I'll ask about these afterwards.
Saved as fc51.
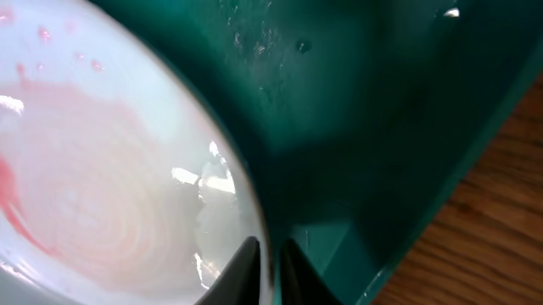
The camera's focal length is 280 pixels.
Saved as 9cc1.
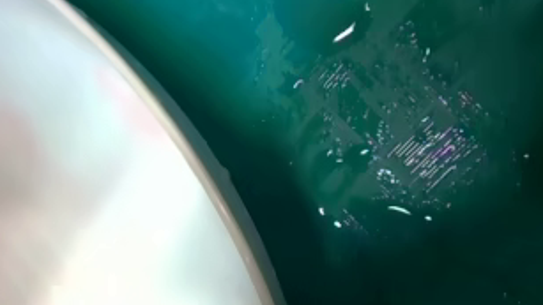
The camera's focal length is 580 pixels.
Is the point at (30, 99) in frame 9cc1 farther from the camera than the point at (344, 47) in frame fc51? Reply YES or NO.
YES
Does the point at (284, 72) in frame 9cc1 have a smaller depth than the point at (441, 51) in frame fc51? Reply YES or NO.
NO
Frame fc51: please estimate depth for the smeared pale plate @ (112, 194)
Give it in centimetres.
10.7 cm
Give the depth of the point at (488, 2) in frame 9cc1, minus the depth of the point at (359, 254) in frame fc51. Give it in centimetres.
-2.2 cm
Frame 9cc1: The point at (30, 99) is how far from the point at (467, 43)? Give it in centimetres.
7.9 cm
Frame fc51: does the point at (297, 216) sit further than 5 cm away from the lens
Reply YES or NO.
YES
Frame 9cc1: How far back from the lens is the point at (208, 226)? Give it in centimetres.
10.1 cm
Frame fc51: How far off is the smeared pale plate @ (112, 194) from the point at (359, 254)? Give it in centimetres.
9.8 cm
